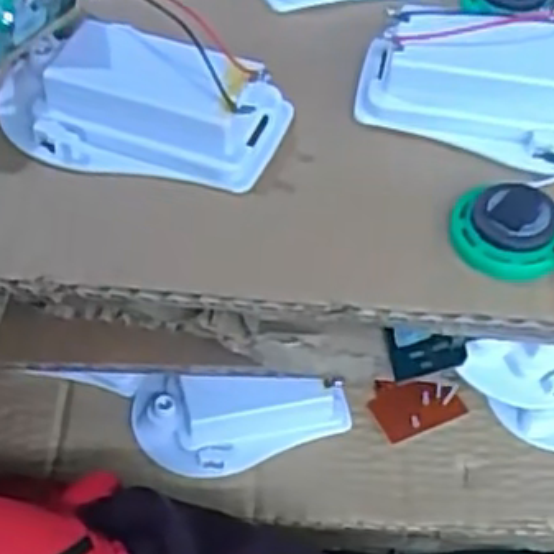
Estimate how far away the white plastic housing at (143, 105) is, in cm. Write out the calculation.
Edges: (1, 82), (283, 139)
Real span ~ 7.8 cm
Span in the image = sqrt((283 - 1)**2 + (139 - 82)**2) = 288 px
Focal length ~ 950 px
Depth = focal length * real span / span in the image = 950 * 7.8 / 288 = 25.7 cm
